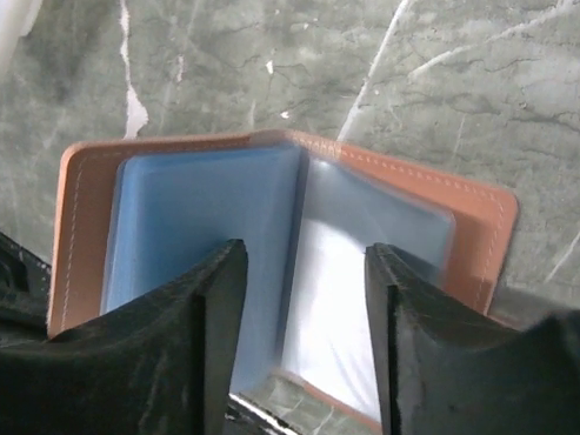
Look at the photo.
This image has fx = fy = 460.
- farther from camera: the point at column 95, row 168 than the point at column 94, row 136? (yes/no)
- no
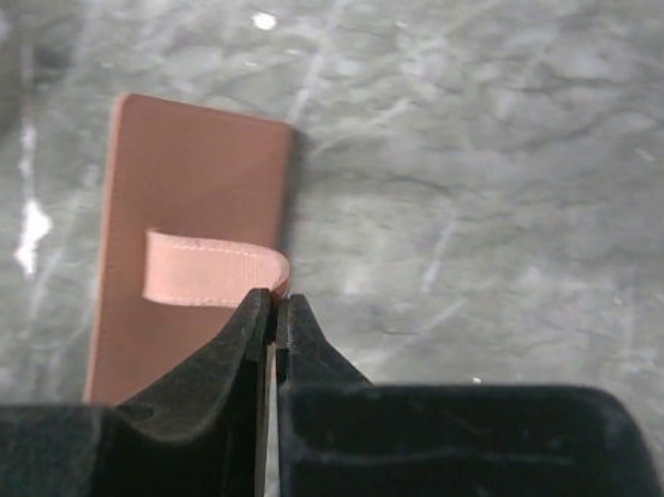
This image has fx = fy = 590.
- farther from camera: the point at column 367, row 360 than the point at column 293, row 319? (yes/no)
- yes
